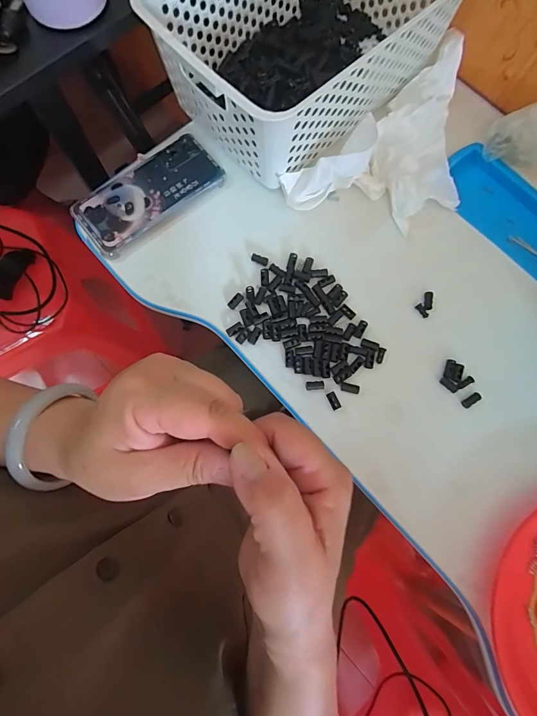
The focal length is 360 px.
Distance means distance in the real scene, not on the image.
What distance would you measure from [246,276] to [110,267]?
15.1 centimetres

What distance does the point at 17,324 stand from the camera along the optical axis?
1.806ft

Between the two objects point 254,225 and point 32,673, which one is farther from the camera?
point 254,225

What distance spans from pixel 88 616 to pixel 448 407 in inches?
13.38

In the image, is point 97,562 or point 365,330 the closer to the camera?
point 97,562

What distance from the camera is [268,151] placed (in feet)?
1.178

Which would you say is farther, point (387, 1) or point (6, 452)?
point (387, 1)

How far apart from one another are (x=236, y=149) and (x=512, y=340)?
1.200 ft

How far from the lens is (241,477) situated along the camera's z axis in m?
0.149

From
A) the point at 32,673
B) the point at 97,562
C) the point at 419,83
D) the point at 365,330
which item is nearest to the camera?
the point at 32,673

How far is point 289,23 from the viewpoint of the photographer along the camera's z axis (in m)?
0.478

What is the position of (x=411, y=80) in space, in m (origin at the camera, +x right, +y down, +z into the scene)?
(0.174, -0.337, 0.434)

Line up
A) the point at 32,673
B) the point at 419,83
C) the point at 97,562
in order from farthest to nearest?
1. the point at 419,83
2. the point at 97,562
3. the point at 32,673

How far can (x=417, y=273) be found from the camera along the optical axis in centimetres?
39.8

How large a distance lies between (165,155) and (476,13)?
396 mm

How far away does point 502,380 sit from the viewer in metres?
0.370

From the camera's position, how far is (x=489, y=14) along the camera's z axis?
0.405m

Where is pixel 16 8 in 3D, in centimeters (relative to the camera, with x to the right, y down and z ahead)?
(-24.5, -33.9, 34.7)

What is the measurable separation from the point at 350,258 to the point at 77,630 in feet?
1.252

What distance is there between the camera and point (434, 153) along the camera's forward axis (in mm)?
425

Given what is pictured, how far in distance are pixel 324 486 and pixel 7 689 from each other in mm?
163

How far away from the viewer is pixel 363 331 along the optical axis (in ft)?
1.240

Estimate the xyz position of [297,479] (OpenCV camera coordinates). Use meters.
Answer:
(0.014, 0.059, 0.175)
